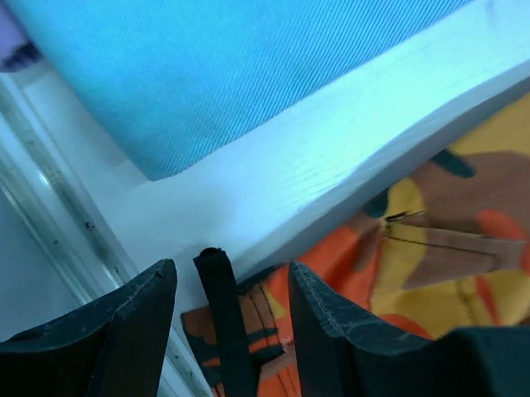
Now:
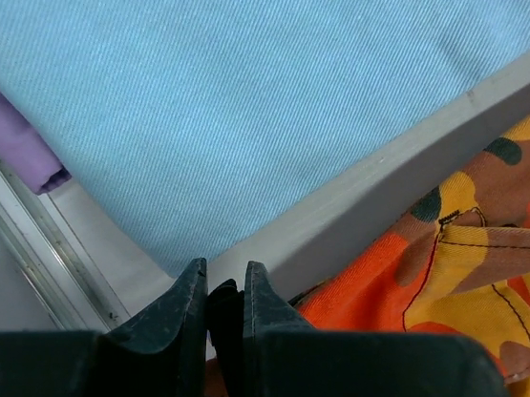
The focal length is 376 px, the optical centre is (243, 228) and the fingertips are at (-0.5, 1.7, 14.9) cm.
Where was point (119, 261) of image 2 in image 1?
[98, 166]
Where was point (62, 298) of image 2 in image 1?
[37, 204]
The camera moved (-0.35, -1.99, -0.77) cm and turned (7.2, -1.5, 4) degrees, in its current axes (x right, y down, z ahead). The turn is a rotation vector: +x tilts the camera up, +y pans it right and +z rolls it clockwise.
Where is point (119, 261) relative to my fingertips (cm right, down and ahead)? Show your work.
Match in image 1: (98, 166)
Lens distortion: small
With the camera's turn undone = (98, 166) rotated by (-7.2, 1.5, -4) degrees = (108, 224)
Parallax in y = 224 − 261 = -37 px
Pixels from centre = 224 − 228 = -4 px
Depth = (focal length × move down − pixels from centre × move ahead) ÷ parallax = (376 × (-1.99) − (-4) × (-0.77)) ÷ (-37) = (-748.24 − 3.08) ÷ (-37) = -751.32 ÷ (-37) = 20.3 cm
Right of the camera = (x − centre x) × depth ÷ focal length = (119 − 243) × 20.3 ÷ 376 = -6.7 cm
Down from the camera = (y − centre y) × depth ÷ focal length = (261 − 228) × 20.3 ÷ 376 = 1.8 cm
Offset = (right, down, depth) − fingertips = (-6.7, 1.8, 20.3) − (-0.5, 1.7, 14.9) = (-6.2, 0.1, 5.4) cm
Is that point where the fingertips would close? no
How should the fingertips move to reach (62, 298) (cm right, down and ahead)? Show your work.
Match in image 1: (37, 204)
Lens distortion: small
With the camera's turn undone = (37, 204) rotated by (-7.2, 1.5, -4) degrees = (50, 265)
Parallax in y = 265 − 298 = -33 px
Pixels from centre = 265 − 228 = 37 px
Depth = (focal length × move down − pixels from centre × move ahead) ÷ parallax = (376 × (-1.99) − 37 × (-0.77)) ÷ (-33) = (-748.24 − (-28.49)) ÷ (-33) = -719.75 ÷ (-33) = 21.8 cm
Right of the camera = (x − centre x) × depth ÷ focal length = (62 − 243) × 21.8 ÷ 376 = -10.5 cm
Down from the camera = (y − centre y) × depth ÷ focal length = (298 − 228) × 21.8 ÷ 376 = 4.1 cm
Offset = (right, down, depth) − fingertips = (-10.5, 4.1, 21.8) − (-0.5, 1.7, 14.9) = (-10.0, 2.4, 6.9) cm
Is that point where the fingertips would close? no
